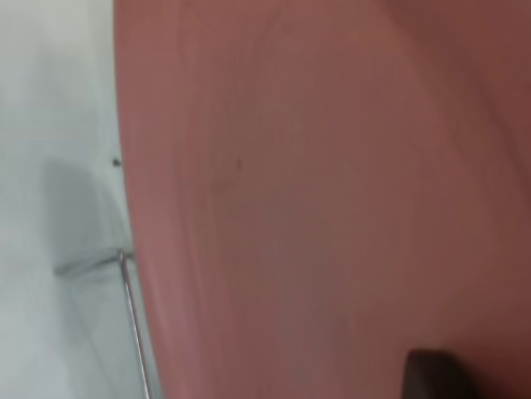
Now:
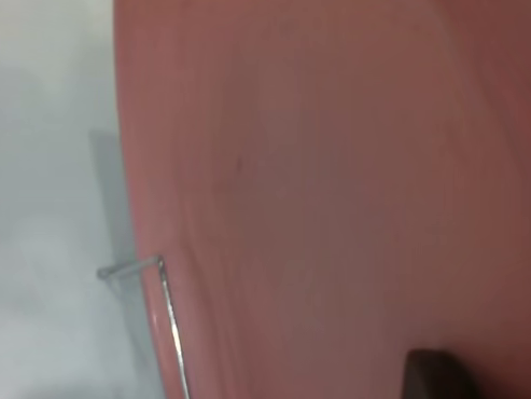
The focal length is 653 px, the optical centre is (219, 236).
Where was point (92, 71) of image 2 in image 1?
[49, 86]
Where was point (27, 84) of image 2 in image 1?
out of view
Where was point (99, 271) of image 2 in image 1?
[55, 268]
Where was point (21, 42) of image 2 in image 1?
out of view
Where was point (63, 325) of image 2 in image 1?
[19, 318]
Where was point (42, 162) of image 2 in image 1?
[2, 168]
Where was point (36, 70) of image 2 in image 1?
out of view
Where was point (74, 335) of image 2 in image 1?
[30, 328]
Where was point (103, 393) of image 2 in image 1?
[57, 380]
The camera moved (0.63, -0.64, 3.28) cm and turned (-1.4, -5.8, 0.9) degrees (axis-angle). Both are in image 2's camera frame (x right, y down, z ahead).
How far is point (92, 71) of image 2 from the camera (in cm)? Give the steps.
Same point in image 1: (49, 86)
Lens distortion: small
Without the rotation = (49, 86) rotated by (1.4, 5.8, -0.9) degrees = (115, 75)
Parallax in x = 115 − 92 = 23 px
Pixels from centre = 115 − 219 = -104 px
Depth = (focal length × move right − pixels from centre × move ahead) / parallax = (653 × 0.63 − (-104) × 3.28) / 23 = (411.39 − (-341.12)) / 23 = 752.51 / 23 = 32.7 cm
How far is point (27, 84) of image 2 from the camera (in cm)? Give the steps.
Same point in image 1: out of view, so can't triangulate
Depth by eye ≈ 30.7 cm
